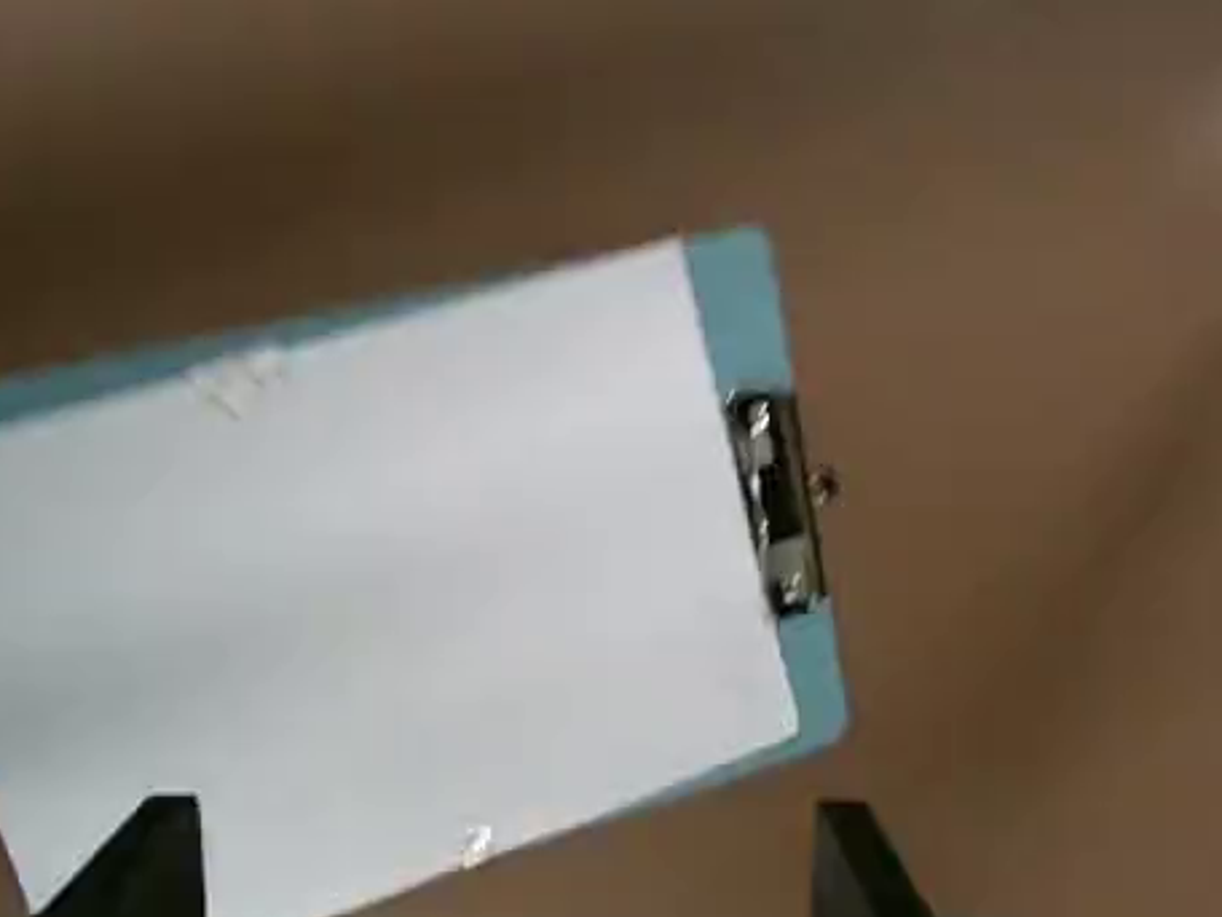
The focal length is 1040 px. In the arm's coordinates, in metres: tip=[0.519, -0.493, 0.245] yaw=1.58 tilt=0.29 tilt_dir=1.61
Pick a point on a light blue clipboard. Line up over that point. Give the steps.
Light blue clipboard: pixel (735, 277)
Where the gripper would land: (373, 539)
Error right in the picture ~ 0.145 m
Error up in the picture ~ 0.099 m
Picture right, in the arm's axes = (cos(yaw), sin(yaw)) = (cos(1.58), sin(1.58)) = (-0.009, 1.000)
Picture up, in the arm's axes = (-sin(yaw), cos(yaw)) = (-1.000, -0.009)
Move = error right * picture right + error up * picture up = 0.145 * (-0.009, 1.000) + 0.099 * (-1.000, -0.009) = (-0.100, 0.144) m
Target = tip + move = (0.519, -0.493) + (-0.100, 0.144) = (0.419, -0.349) m
Length of the move = sqrt((-0.100)**2 + 0.144**2) = 0.175 m
Lined up before moving (within 0.02 m)? 0.175 >= 0.02, so no
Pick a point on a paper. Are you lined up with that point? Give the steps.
Paper: pixel (424, 609)
Where the gripper would land: (373, 539)
Error right in the picture ~ 0.019 m
Error up in the picture ~ -0.028 m
Picture right, in the arm's axes = (cos(yaw), sin(yaw)) = (cos(1.58), sin(1.58)) = (-0.009, 1.000)
Picture up, in the arm's axes = (-sin(yaw), cos(yaw)) = (-1.000, -0.009)
Move = error right * picture right + error up * picture up = 0.019 * (-0.009, 1.000) + (-0.028) * (-1.000, -0.009) = (0.028, 0.019) m
Target = tip + move = (0.519, -0.493) + (0.028, 0.019) = (0.547, -0.474) m
Length of the move = sqrt(0.028**2 + 0.019**2) = 0.034 m
Lined up (within 0.02 m)? 0.034 >= 0.02, so no
